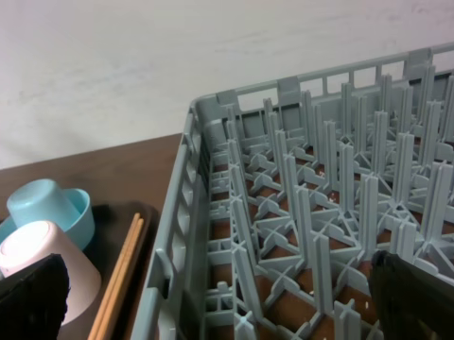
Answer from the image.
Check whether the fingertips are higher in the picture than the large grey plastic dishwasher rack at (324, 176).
no

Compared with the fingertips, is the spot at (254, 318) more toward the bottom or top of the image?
bottom

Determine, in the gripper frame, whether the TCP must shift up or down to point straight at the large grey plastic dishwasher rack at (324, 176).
down

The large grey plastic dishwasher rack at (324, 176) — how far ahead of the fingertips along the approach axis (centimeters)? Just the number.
26.8

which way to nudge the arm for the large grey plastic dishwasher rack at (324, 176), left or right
right

